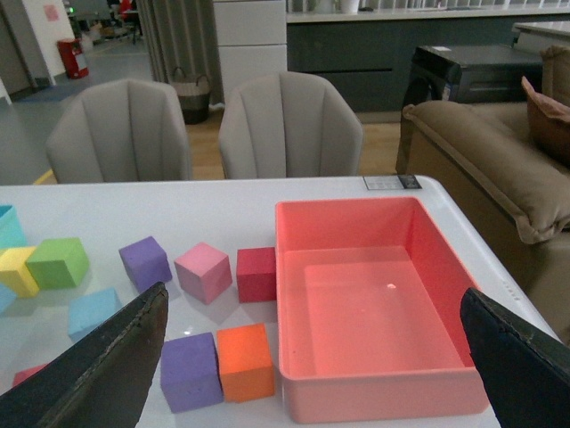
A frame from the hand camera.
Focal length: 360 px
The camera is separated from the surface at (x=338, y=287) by 56.8 centimeters.
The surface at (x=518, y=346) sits 7.7 centimeters from the camera.
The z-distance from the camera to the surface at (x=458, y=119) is 137.0 centimeters.
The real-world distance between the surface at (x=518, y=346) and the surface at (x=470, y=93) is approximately 191.3 centimeters.
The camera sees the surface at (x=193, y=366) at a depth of 38.8 centimeters.
